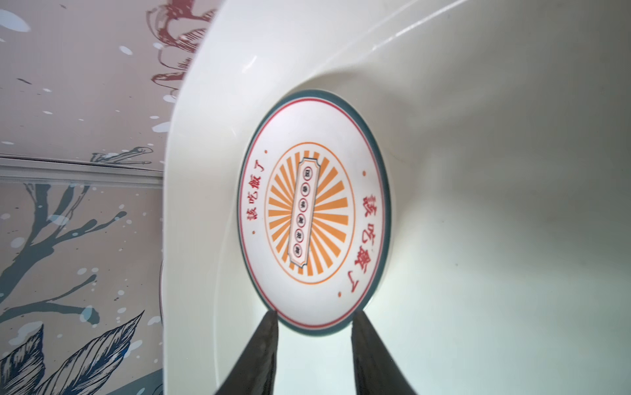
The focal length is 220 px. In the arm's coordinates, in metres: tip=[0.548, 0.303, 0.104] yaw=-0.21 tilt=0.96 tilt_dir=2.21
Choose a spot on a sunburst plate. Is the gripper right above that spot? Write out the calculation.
Sunburst plate: pixel (312, 211)
Spot straight below the gripper: (374, 293)
Offset right in the image ≈ -0.057 m
Offset up in the image ≈ 0.045 m
Image right, in the arm's axes = (cos(yaw), sin(yaw)) = (cos(-0.21), sin(-0.21)) = (0.978, -0.208)
Image up, in the arm's axes = (-sin(yaw), cos(yaw)) = (0.208, 0.978)
Move = offset right * image right + offset up * image up = -0.057 * (0.978, -0.208) + 0.045 * (0.208, 0.978) = (-0.046, 0.056) m
Goal = tip + move = (0.548, 0.303) + (-0.046, 0.056) = (0.502, 0.359) m
Length of the move = sqrt((-0.046)^2 + 0.056^2) = 0.072 m
Lined up (within 0.02 m)? 0.072 >= 0.02, so no
